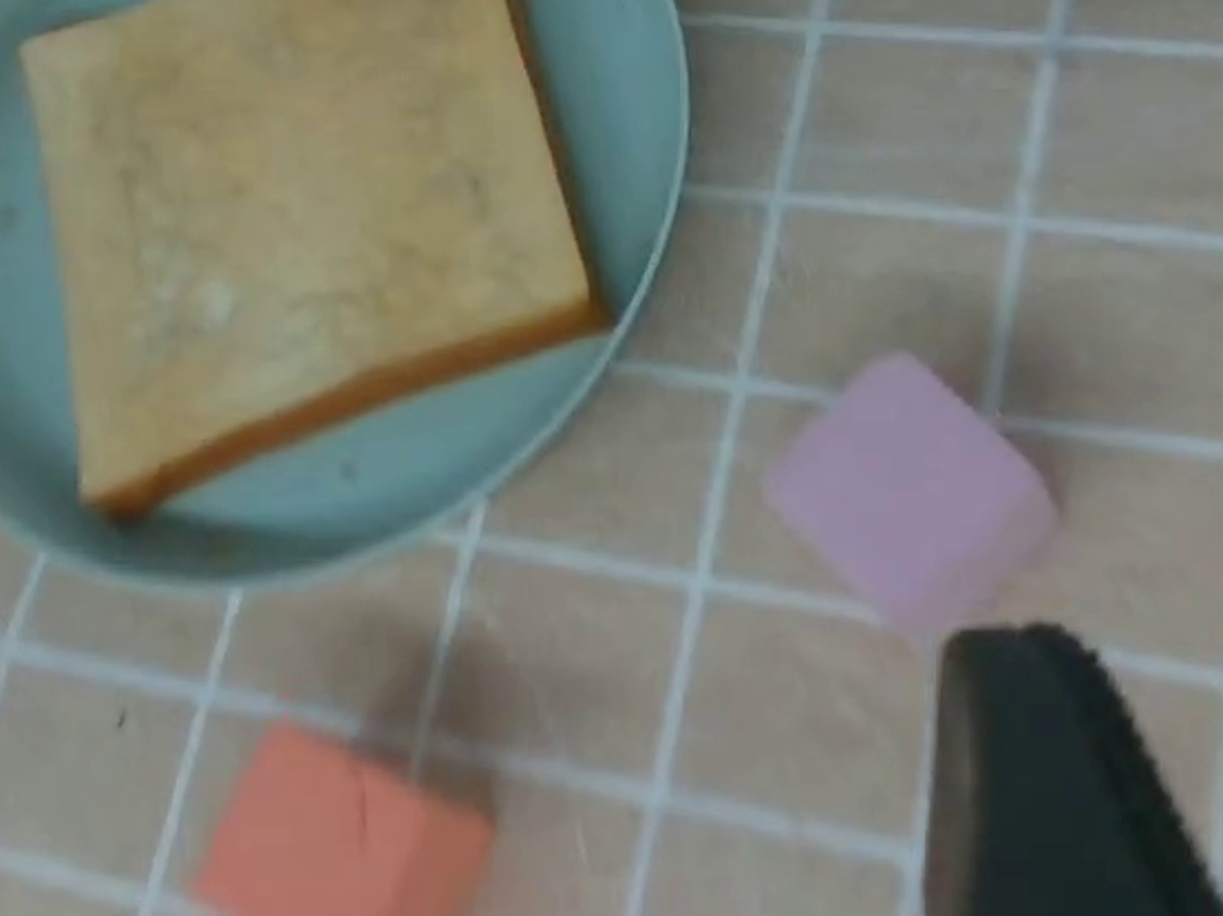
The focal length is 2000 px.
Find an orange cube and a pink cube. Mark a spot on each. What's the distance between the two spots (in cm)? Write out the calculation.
Orange cube: at (343, 864), depth: about 35.0 cm
Pink cube: at (912, 495), depth: about 34.1 cm
Offset in the image plane: about 11.8 cm
Depth offset = 35.0 - 34.1 = 0.9 cm
Straight-line distance = sqrt(offset in the image plane^2 + depth offset^2) = sqrt(11.8^2 + 0.9^2) = 11.8 cm
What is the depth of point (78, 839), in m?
0.41
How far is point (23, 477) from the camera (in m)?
0.43
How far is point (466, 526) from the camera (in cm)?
40.4
